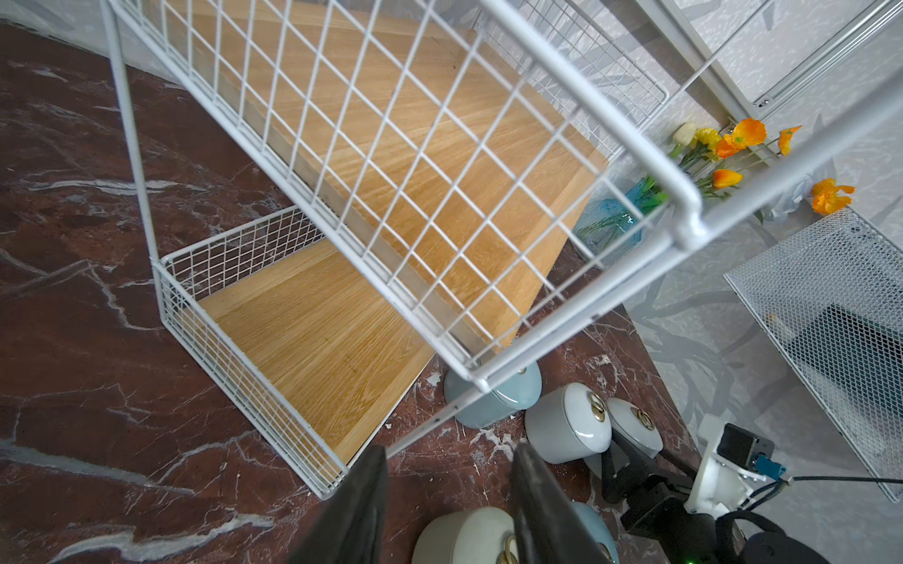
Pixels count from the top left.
Along the gripper's forward direction, how far do the fingertips have left to the lid at (584,406) in meters? Roughly is fine.
0.20m

Would you say the lid at (584,406) is left or right of the gripper?
Right

